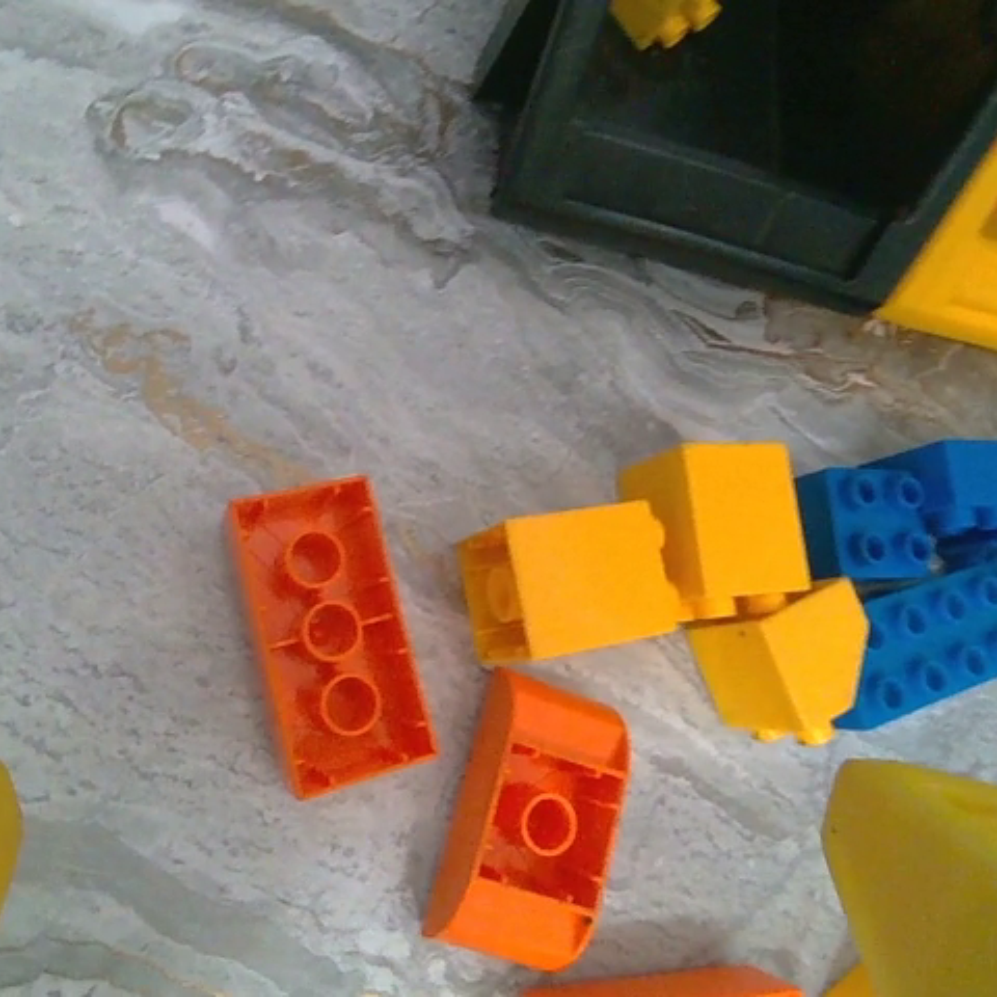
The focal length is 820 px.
Robot gripper fingers open to 1 cm: is the yellow brick @ (557, 582) too wide to fit between them? Answer in JSON.
Answer: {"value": true}
If the robot picked up the orange plate @ (308, 545), would it need to carry it left or right to reach the yellow brick @ (557, 582)? Answer in JSON.
Answer: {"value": "right"}
Does the orange plate @ (308, 545) measure wider than 1.6 cm? Answer in JSON.
Answer: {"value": true}
